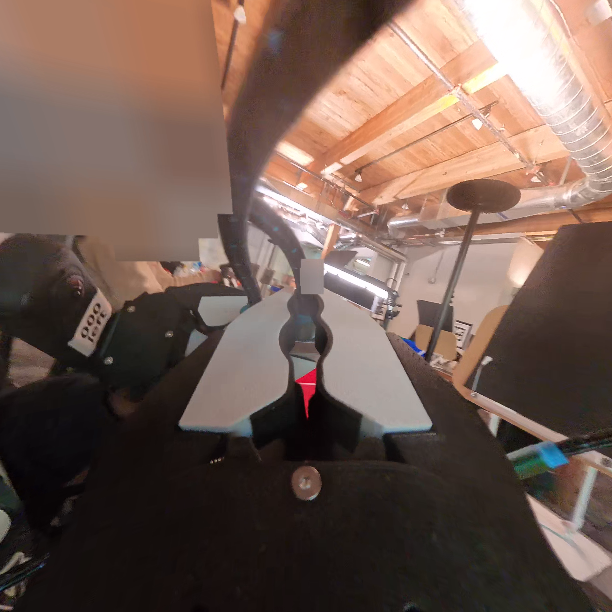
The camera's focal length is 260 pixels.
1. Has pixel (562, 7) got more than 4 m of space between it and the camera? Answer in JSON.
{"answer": false}
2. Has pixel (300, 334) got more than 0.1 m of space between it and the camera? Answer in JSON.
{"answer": true}
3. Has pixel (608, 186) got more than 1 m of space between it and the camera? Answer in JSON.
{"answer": true}
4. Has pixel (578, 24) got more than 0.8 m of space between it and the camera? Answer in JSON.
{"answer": true}
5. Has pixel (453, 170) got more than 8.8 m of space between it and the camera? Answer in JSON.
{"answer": false}
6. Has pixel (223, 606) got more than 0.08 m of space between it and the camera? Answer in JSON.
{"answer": false}
